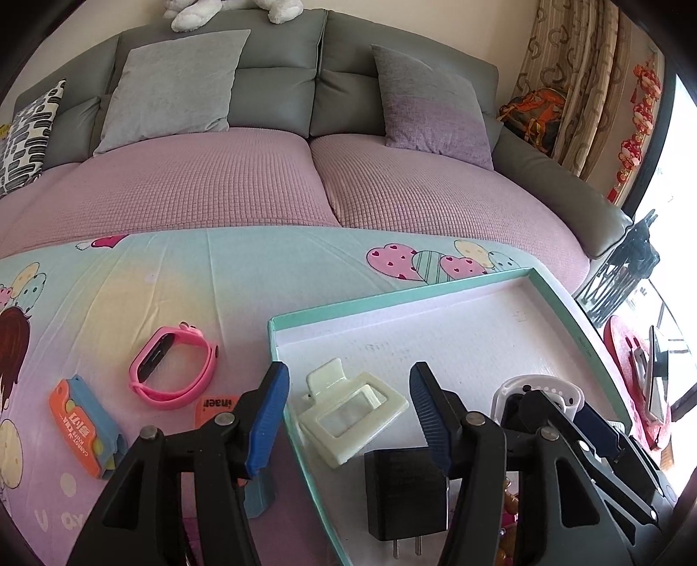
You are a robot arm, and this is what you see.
(1) From where this photo was taken, how far away is the spot at <259, 134>?
[A] 28.5 cm
[B] 55.7 cm
[C] 14.6 cm
[D] 7.4 cm
Solution: B
(2) Depth to the spot at <373, 327>, please.
[A] 37.8 cm
[B] 20.1 cm
[C] 71.1 cm
Solution: B
(3) Let me know whether the spot at <265, 135> is farther from the camera than 90 cm.
[A] No
[B] Yes
Solution: A
(4) Tell me how far into the scene the spot at <424, 134> sits, measured from the camera.
[A] 61.0 cm
[B] 123.9 cm
Solution: A
(5) Tell me the distance from the camera to the spot at <218, 218>.
[A] 52.2 cm
[B] 16.9 cm
[C] 29.7 cm
Solution: C
(6) What's the camera's distance to the spot at <123, 231>?
[A] 71.5 cm
[B] 24.2 cm
[C] 41.6 cm
Solution: B
